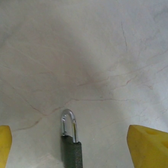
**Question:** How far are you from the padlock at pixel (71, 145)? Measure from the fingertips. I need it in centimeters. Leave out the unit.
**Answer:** 5.5

